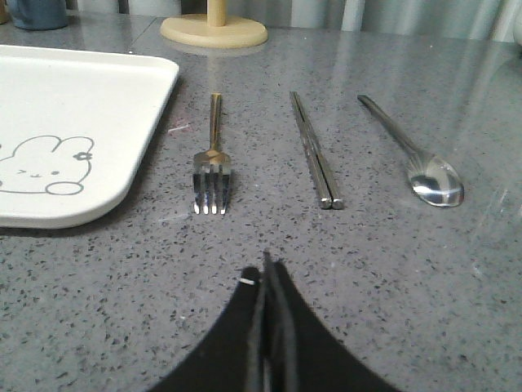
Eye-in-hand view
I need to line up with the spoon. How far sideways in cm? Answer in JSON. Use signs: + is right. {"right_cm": 11.4}
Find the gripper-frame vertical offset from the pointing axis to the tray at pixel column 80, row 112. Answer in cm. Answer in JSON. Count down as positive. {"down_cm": -1.3}
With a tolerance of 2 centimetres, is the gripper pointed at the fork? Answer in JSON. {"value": false}
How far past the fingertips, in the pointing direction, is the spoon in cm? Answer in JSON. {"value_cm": 15.9}
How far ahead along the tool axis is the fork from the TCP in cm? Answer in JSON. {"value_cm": 13.0}
